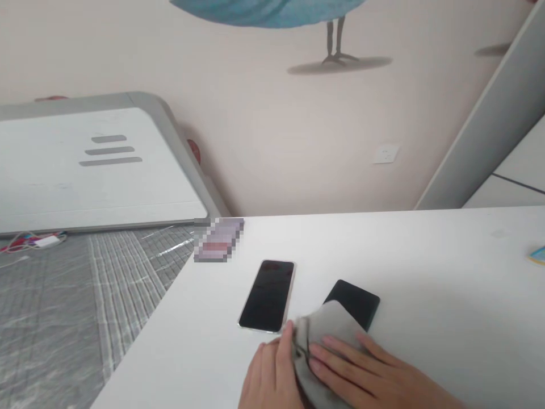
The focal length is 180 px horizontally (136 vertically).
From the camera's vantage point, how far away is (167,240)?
0.785 metres

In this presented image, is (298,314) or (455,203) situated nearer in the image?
(298,314)

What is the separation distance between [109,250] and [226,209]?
0.498 m

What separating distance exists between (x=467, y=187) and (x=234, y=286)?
95.0 centimetres

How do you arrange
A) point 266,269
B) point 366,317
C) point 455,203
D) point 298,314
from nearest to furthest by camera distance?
point 366,317 < point 298,314 < point 266,269 < point 455,203

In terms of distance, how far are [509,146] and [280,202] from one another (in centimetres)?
80.4

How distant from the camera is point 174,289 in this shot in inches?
14.34

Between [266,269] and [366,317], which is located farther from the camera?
[266,269]

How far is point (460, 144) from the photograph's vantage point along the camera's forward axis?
63.0 cm

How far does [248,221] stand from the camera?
21.13 inches

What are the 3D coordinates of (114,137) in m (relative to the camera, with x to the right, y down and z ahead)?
(-0.471, -0.266, 0.596)

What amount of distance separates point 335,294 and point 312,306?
0.158 feet

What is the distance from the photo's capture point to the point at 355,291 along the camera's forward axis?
29.0 centimetres

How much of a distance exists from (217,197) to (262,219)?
0.372 metres

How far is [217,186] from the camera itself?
0.810 metres

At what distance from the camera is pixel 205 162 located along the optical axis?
0.772 meters

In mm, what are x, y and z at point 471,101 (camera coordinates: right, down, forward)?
(877, -601, 724)

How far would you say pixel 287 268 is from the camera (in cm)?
35.8

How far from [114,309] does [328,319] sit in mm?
620

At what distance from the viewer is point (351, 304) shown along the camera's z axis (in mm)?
273

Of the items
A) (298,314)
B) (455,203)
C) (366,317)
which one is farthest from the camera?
(455,203)

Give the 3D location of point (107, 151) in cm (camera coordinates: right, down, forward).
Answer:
(-52.3, -22.4, 63.4)
